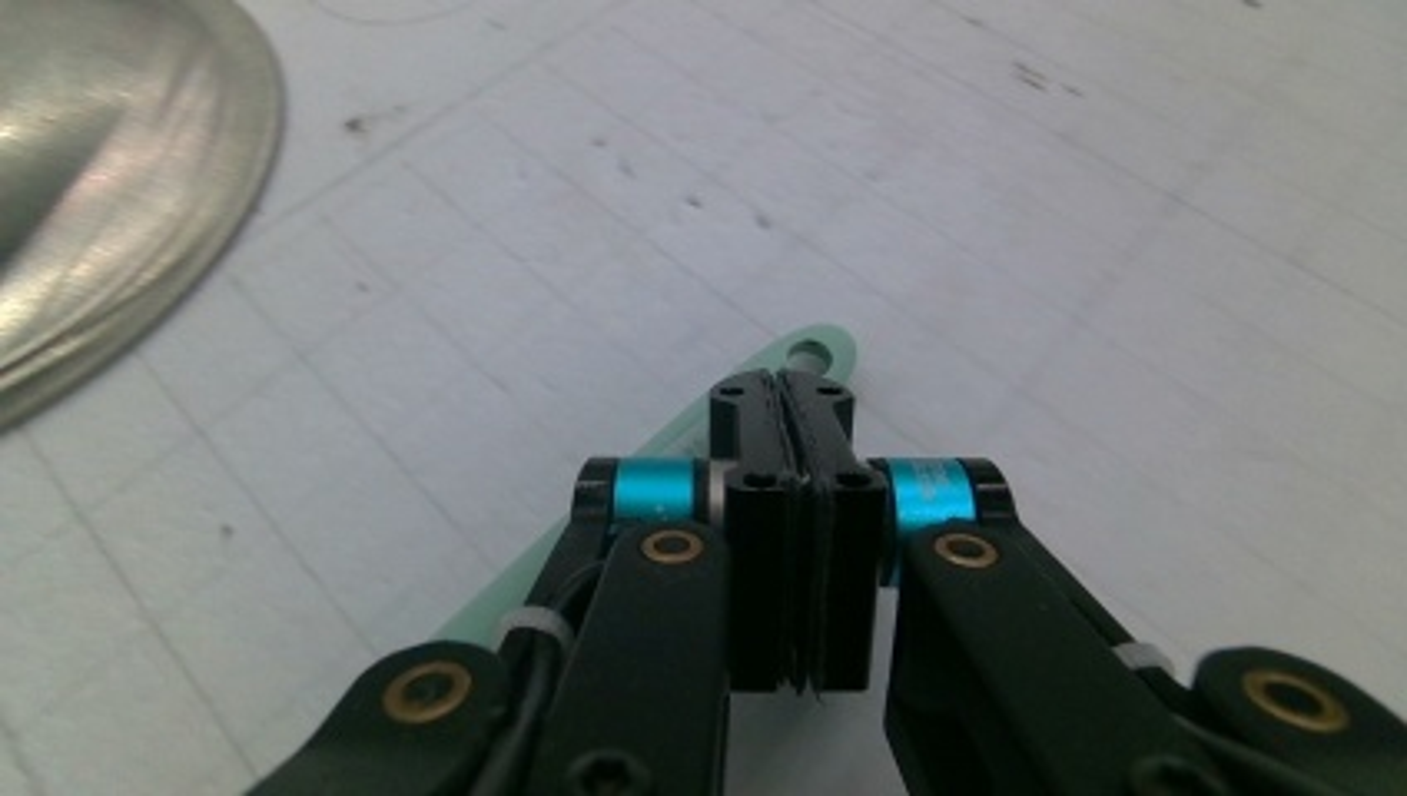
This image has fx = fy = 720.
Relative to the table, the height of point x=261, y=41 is 0.0 centimeters.
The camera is 10.7 centimeters above the table.
